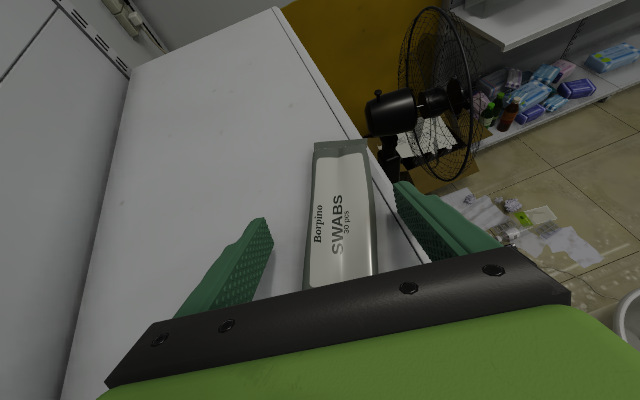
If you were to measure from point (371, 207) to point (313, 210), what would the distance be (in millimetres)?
45

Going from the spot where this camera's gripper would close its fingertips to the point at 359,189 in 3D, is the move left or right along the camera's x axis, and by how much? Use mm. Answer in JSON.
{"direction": "right", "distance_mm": 23}

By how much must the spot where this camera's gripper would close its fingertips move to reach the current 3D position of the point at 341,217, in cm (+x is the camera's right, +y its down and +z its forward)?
(0.8, 0.2, 0.4)

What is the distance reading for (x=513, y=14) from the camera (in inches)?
40.29

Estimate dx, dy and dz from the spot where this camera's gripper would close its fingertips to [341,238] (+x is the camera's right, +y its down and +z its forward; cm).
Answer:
(0.8, 1.6, -0.4)

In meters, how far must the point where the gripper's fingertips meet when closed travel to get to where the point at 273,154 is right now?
0.11

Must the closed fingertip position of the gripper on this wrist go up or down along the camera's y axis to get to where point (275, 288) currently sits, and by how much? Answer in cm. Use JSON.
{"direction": "down", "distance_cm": 5.5}

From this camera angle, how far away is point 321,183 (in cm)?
21.0

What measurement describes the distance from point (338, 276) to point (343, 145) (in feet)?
0.40

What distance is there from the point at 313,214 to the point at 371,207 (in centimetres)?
4.5

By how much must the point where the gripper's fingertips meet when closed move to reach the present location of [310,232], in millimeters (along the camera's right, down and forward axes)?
(-15, 13, 4)

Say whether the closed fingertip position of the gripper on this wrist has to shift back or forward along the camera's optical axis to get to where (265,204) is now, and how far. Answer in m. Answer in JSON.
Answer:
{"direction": "forward", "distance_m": 0.046}

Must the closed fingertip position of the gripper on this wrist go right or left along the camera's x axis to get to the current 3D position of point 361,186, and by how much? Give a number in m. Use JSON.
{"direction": "right", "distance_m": 0.025}

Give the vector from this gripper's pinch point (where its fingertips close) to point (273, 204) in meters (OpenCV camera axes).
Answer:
(-0.050, -0.007, 0.044)

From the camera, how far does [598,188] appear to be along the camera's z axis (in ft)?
4.18

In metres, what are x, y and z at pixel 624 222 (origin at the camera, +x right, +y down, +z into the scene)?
(1.415, 0.105, 1.172)

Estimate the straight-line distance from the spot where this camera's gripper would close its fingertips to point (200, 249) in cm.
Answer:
12.4

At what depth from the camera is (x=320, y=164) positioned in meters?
0.22

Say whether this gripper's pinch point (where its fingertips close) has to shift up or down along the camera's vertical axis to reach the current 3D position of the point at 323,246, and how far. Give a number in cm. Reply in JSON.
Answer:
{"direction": "down", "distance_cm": 2.2}

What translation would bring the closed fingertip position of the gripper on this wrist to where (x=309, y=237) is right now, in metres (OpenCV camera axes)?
(-0.016, 0.017, 0.002)
